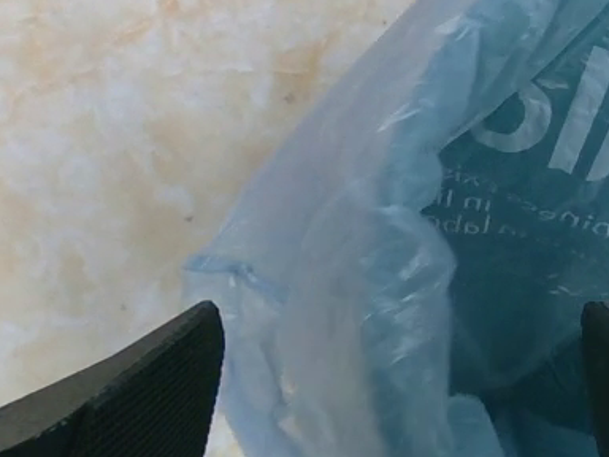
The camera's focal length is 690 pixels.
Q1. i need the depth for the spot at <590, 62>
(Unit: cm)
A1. Roughly 22.1 cm from the viewpoint.

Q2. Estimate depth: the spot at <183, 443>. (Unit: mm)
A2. The camera is 126 mm from the spot at <183, 443>.

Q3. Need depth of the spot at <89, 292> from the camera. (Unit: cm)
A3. The spot at <89, 292> sits about 41.5 cm away.

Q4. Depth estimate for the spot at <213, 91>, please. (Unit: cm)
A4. That's 44.5 cm.

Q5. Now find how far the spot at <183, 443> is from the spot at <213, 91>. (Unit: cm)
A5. Close to 34.5 cm.

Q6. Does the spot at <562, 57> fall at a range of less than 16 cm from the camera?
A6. no

